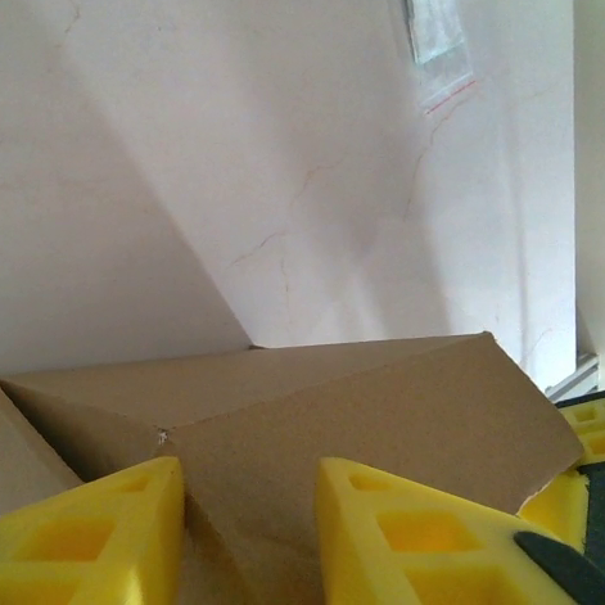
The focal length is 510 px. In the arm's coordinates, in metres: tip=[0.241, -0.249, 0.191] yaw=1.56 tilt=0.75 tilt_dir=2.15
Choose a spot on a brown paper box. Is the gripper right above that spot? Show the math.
Brown paper box: at (436, 411)
Spot straight below the gripper: (221, 468)
Offset right in the picture ≈ 0.075 m
Offset up in the picture ≈ -0.002 m
Picture right, in the arm's axes = (cos(yaw), sin(yaw)) = (cos(1.56), sin(1.56)) = (0.011, 1.000)
Picture up, in the arm's axes = (-sin(yaw), cos(yaw)) = (-1.000, 0.011)
Move = offset right × picture right + offset up × picture up = 0.075 × (0.011, 1.000) + (-0.002) × (-1.000, 0.011) = (0.003, 0.075) m
Goal = tip + move = (0.241, -0.249) + (0.003, 0.075) = (0.244, -0.174) m
Length of the move = √(0.003² + 0.075²) = 0.075 m
Lined up (within 0.02 m)? 0.075 ≥ 0.02, so no
